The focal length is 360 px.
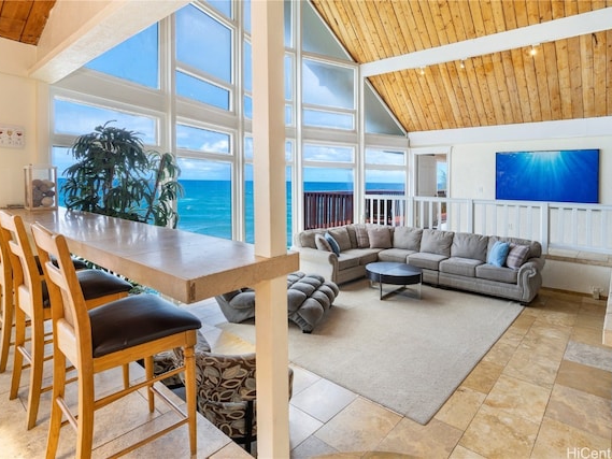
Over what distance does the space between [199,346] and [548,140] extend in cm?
753

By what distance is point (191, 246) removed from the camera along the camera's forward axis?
1.54 meters

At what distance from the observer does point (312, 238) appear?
5.96m

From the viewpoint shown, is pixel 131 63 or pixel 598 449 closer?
pixel 598 449

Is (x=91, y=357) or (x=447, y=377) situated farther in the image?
(x=447, y=377)

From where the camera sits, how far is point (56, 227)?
2.04 m

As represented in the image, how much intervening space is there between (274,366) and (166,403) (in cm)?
87

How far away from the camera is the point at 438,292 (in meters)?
5.29

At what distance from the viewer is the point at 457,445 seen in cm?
222

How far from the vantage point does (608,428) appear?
234cm

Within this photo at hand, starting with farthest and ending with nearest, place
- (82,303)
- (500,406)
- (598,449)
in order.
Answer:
(500,406) > (598,449) > (82,303)

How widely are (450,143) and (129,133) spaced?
680cm

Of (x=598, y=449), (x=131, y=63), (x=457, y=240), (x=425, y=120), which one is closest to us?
(x=598, y=449)

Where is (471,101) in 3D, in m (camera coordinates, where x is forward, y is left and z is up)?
(7.19, -3.29, 2.54)

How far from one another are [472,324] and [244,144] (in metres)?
4.11

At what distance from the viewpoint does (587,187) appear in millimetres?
6601

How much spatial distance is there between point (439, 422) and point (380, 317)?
6.22 ft

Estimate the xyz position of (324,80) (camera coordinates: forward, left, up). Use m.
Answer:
(7.55, -0.38, 3.09)

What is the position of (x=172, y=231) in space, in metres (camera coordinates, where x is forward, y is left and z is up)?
(1.99, 0.72, -0.01)

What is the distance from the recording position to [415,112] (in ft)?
26.6

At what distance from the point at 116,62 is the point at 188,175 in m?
1.61

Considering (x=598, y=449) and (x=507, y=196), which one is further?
(x=507, y=196)

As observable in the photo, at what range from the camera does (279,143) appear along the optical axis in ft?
4.74
